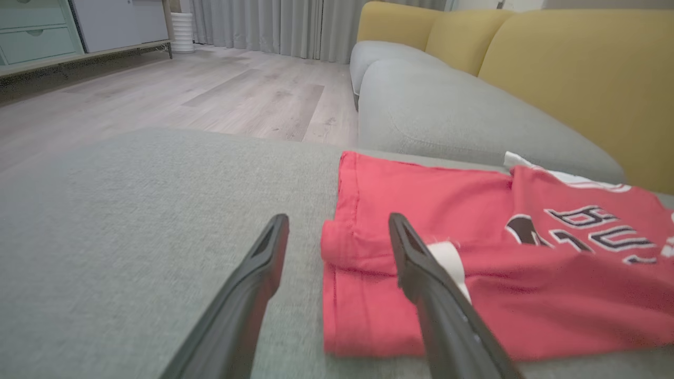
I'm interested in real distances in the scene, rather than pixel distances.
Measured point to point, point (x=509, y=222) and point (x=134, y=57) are 307.2 cm apart.
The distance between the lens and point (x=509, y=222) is 20.8 cm.
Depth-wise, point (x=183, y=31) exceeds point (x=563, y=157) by 191.0 cm.
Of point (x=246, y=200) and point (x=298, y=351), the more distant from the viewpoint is point (x=246, y=200).
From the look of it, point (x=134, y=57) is 219.8 cm from the camera.
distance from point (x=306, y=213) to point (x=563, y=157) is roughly 59.9 cm
